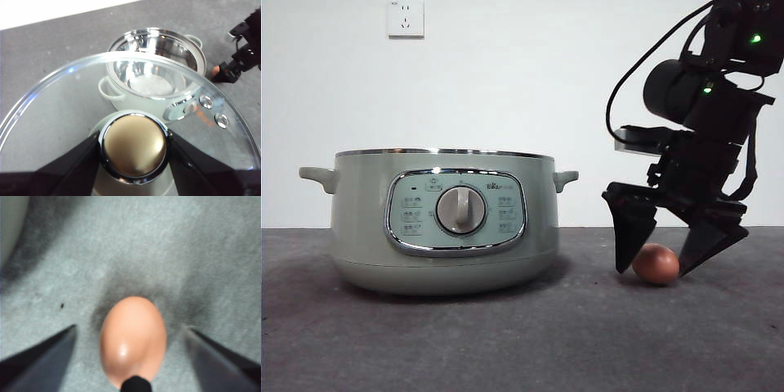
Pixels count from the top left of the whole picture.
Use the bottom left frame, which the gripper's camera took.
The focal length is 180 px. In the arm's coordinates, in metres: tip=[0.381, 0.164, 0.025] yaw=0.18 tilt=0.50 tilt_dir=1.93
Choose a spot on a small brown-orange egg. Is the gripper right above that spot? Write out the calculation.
Small brown-orange egg: pixel (133, 339)
Going straight down, the gripper lands at: (133, 329)
Offset right in the image: about 0.002 m
Offset up in the image: about -0.003 m
Image right, in the arm's axes = (cos(yaw), sin(yaw)) = (cos(0.18), sin(0.18)) = (0.984, 0.179)
Image up, in the arm's axes = (-sin(yaw), cos(yaw)) = (-0.179, 0.984)
Move = offset right * image right + offset up * image up = 0.002 * (0.984, 0.179) + (-0.003) * (-0.179, 0.984) = (0.003, -0.003) m
Target = tip + move = (0.381, 0.164) + (0.003, -0.003) = (0.384, 0.161) m
Length of the move = sqrt(0.003^2 + (-0.003)^2) = 0.004 m
Lined up (within 0.02 m)? 0.004 < 0.02, so yes
